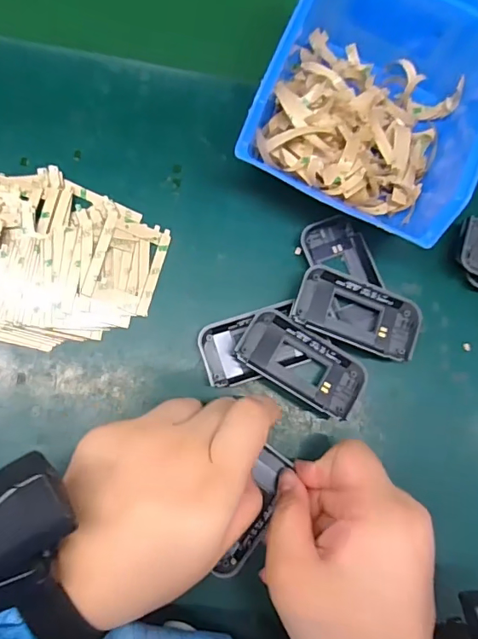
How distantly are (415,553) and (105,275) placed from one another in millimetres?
216

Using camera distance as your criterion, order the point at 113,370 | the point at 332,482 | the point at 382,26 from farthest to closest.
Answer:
the point at 382,26 > the point at 113,370 > the point at 332,482

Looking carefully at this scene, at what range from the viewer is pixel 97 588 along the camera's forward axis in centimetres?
19.8

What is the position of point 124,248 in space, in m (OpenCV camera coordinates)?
(-0.068, -0.041, 0.285)

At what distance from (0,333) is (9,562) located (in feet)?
0.43

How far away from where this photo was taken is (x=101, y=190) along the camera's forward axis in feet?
0.96

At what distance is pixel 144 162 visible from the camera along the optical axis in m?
0.30

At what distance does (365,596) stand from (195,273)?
0.19 metres

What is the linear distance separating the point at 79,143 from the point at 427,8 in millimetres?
214

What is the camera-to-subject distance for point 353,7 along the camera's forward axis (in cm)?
31.6

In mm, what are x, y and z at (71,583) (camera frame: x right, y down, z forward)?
(-73, 114, 197)

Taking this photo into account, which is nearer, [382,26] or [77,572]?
[77,572]

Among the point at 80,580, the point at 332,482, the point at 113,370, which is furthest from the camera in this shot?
the point at 113,370

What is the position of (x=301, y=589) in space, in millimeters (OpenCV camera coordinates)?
(28, 125, 216)

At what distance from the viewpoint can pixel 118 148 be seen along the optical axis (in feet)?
0.98

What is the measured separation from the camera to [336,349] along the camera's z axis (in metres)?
0.29

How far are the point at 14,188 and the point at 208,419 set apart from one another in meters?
0.18

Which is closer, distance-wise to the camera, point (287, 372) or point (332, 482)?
point (332, 482)

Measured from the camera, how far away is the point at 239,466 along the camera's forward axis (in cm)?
21.9

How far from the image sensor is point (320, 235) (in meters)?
0.31

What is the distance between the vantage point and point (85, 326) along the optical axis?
0.893 feet

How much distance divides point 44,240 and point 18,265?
0.81 inches

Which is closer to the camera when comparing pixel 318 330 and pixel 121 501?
pixel 121 501
